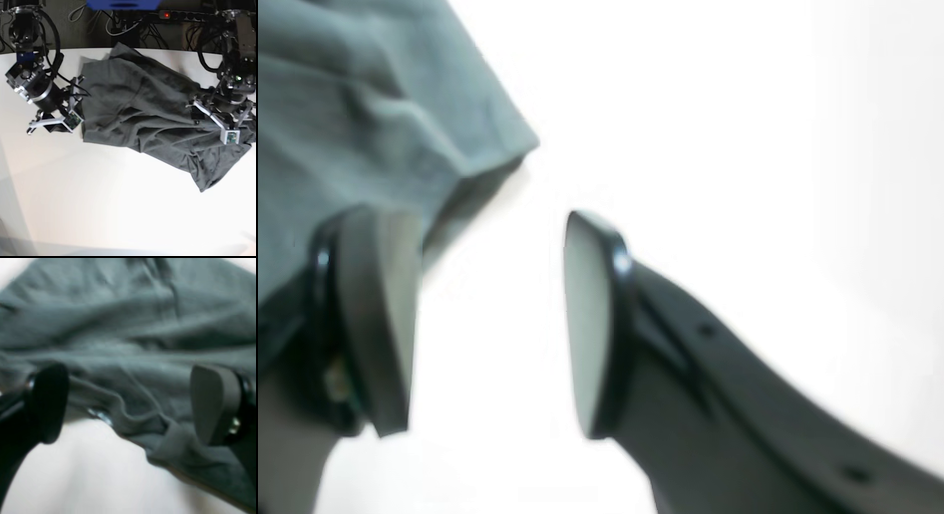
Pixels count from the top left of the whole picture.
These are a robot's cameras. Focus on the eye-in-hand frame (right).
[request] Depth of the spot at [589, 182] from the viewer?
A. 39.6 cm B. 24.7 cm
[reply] B
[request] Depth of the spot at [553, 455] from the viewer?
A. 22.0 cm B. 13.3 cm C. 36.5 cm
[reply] A
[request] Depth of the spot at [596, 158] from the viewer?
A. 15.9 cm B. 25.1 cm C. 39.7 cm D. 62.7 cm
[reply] B
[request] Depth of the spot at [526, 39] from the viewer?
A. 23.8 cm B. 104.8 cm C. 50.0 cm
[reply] A
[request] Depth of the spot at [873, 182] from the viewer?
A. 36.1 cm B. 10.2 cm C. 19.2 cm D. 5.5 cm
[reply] A
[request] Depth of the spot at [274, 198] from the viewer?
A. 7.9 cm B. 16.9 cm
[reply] B
